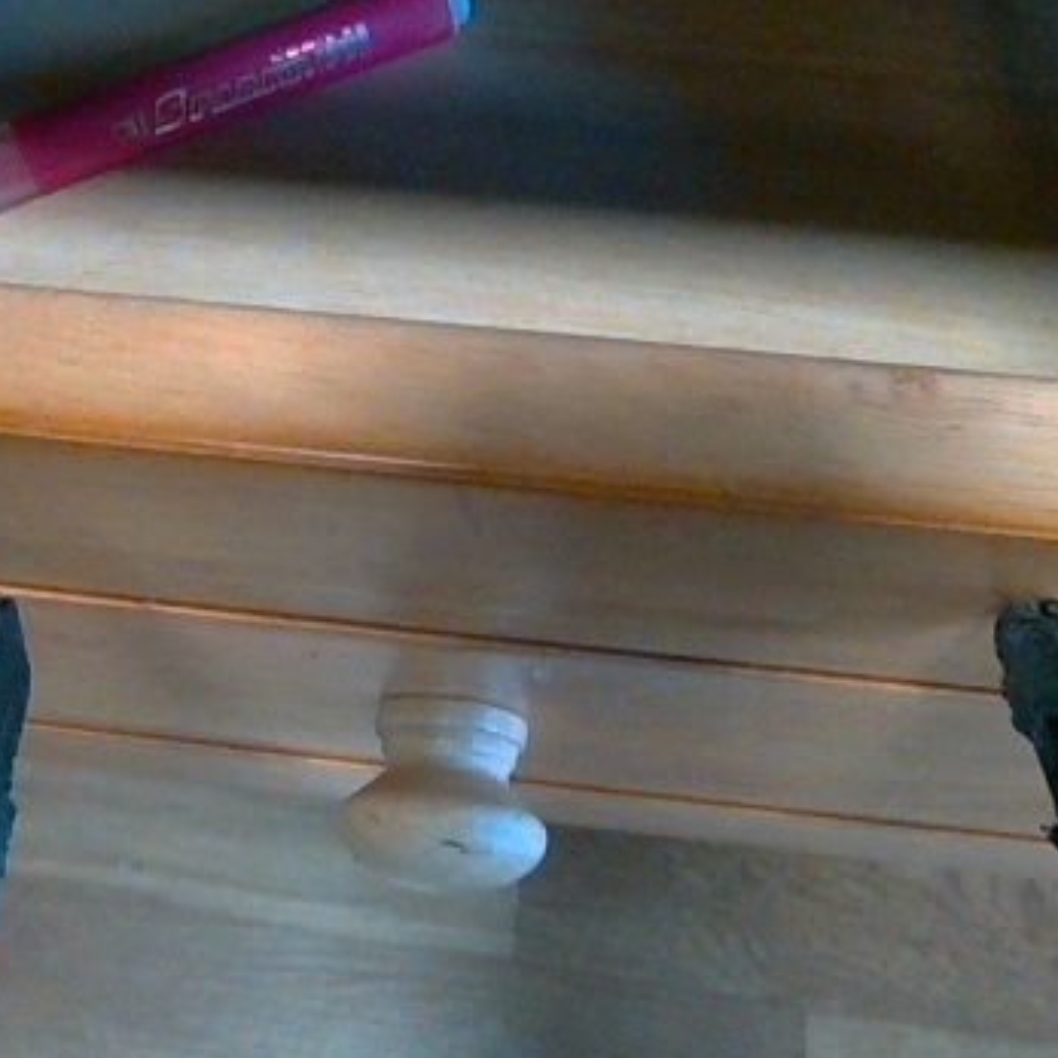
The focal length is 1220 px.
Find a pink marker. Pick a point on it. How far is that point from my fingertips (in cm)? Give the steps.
Where the fingertips would meet: pixel (496, 629), depth ≈ 10.0 cm
Pink marker: pixel (153, 111), depth ≈ 23.2 cm
Forward = object depth - fingertip depth = 23.2 - 10.0 = 13.2 cm
Right of the fingertips ≈ -5.5 cm
Down from the fingertips ≈ -6.9 cm
Distance = √(forward² + right² + down²) = √(13.2² + (-5.5)² + (-6.9)²) = 15.9 cm
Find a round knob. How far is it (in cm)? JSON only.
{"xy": [449, 785], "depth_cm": 12.8}
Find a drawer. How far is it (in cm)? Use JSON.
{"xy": [400, 407], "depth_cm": 8.9}
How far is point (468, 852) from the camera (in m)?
0.13
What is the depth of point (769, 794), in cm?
15.2
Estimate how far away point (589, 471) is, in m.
0.09
